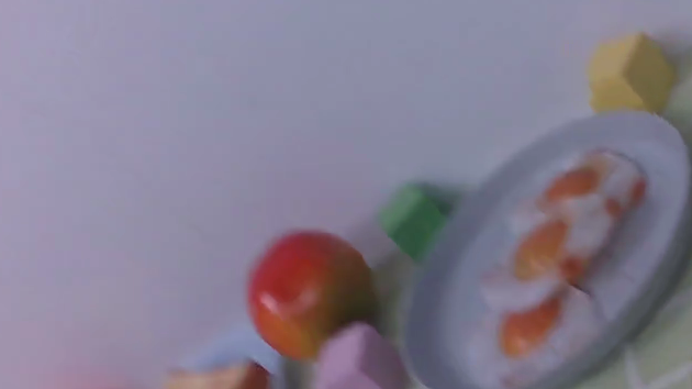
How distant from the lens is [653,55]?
1.753 feet

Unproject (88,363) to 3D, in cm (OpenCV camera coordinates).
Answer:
(-18.9, 12.5, 76.6)

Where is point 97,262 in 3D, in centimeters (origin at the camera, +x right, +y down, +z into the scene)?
(-17.0, 4.6, 70.9)

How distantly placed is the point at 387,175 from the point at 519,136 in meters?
0.090

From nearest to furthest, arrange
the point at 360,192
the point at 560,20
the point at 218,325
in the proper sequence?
the point at 560,20, the point at 360,192, the point at 218,325

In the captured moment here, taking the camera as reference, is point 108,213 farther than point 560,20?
Yes

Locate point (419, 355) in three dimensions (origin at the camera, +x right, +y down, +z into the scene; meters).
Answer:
(0.038, 0.084, 0.517)

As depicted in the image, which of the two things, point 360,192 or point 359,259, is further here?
point 360,192

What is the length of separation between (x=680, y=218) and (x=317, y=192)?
280mm

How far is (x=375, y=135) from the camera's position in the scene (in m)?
0.627

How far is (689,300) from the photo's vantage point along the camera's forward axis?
42.2cm

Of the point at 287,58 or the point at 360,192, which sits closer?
the point at 287,58

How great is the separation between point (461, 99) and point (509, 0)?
0.231ft

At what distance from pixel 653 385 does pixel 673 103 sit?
19.0 centimetres

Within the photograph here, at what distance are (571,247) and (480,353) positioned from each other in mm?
74

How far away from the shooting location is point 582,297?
1.534ft

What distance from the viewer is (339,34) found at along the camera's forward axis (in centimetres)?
59.0

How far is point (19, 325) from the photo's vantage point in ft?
2.468

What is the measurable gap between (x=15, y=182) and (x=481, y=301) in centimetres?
32.5

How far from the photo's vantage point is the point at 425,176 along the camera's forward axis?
63.8 centimetres

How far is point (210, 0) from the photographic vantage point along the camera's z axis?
588 millimetres

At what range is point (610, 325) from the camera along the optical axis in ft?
1.400

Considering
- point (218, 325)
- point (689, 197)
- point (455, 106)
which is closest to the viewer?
point (689, 197)
